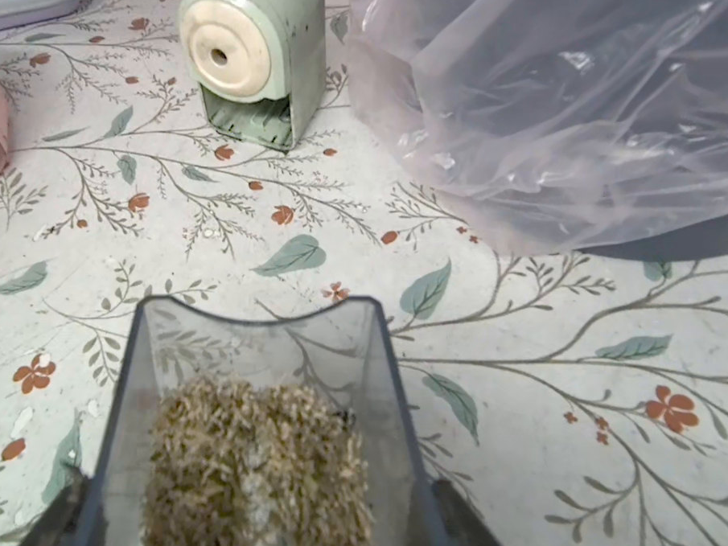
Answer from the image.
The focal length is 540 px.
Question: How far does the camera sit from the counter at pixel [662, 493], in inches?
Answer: Depth: 8.2 in.

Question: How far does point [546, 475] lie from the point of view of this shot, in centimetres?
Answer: Maybe 20.9 cm.

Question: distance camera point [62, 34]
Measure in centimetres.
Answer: That's 35.5 cm.

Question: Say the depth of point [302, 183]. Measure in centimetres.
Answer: Close to 28.0 cm.

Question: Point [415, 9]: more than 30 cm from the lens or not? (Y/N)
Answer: N

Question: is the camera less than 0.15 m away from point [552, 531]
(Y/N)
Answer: N

